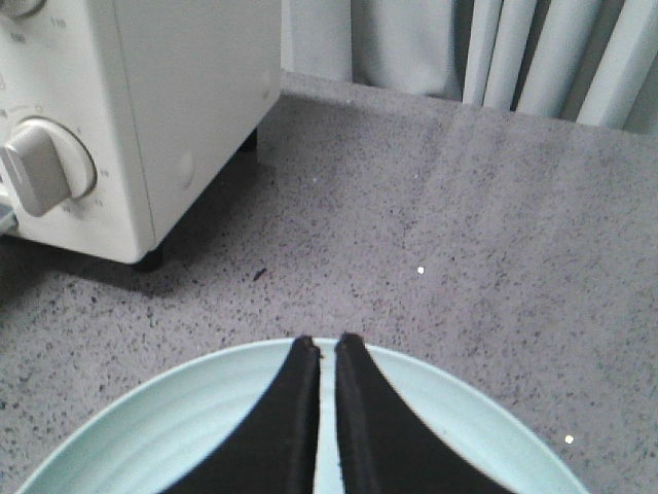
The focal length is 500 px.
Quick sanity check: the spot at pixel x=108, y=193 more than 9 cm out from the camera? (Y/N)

Y.

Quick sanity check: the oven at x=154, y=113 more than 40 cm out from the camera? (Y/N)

N.

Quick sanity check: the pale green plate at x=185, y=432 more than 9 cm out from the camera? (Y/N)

Y.

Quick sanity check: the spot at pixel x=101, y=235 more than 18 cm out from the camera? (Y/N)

Y.

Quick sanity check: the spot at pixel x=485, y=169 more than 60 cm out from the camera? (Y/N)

N.

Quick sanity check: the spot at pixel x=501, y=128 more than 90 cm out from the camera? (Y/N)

N.

